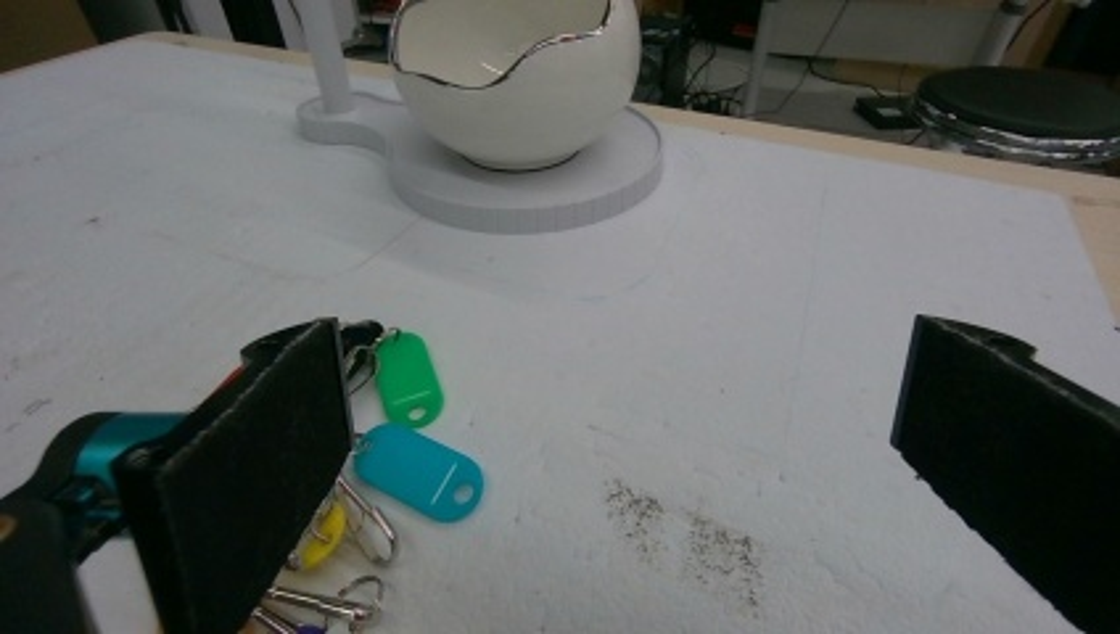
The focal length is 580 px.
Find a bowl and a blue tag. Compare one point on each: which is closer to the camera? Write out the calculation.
Bowl: at (516, 75), depth: about 25.9 cm
Blue tag: at (405, 466), depth: about 18.5 cm
Comparison: 18.5 < 25.9
Answer: blue tag
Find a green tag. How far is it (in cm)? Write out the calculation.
Location: (410, 389)
Edge pixels: (378, 390), (433, 372)
Span in pixels = sqrt((433 - 378)^2 + (390 - 372)^2) = 58 px
Real span: about 2.1 cm
Distance = focal length * real span / span in pixels = 580 * 2.1 / 58 = 21.0 cm
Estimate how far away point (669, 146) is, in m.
0.37
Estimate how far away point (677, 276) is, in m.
0.27
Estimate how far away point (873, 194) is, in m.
0.33
